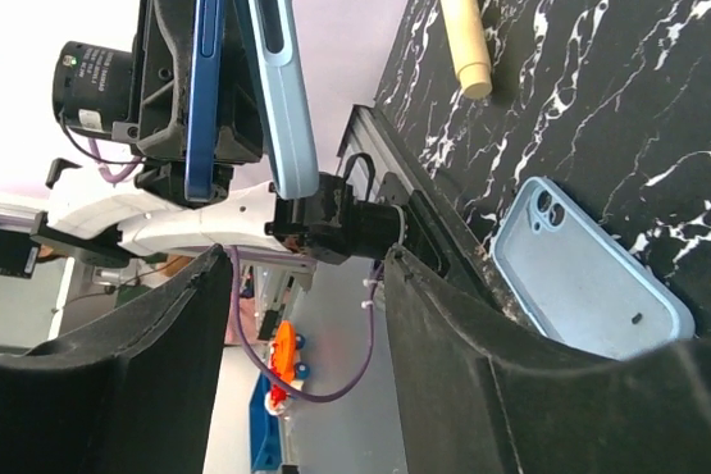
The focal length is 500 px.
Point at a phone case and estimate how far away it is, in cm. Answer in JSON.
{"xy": [292, 153], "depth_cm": 14.5}
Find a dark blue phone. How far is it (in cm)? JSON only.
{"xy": [210, 5], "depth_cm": 13.8}
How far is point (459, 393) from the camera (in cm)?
7.4
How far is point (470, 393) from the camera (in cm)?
6.9
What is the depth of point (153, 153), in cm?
24.0
